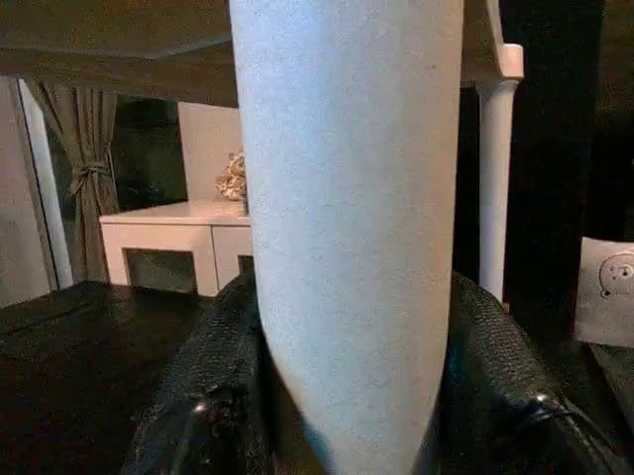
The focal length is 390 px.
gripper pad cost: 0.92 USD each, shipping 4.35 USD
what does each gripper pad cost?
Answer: Each gripper pad costs 0.92 USD.
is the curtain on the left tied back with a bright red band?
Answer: no, the tie is brownish like the curtain
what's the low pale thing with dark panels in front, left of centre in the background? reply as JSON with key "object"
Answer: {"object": "cabinet"}
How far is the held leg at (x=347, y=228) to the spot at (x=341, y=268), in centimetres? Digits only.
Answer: 0.7
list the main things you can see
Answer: table legs, tabletop underside, curtain, cabinet, gripper fingers
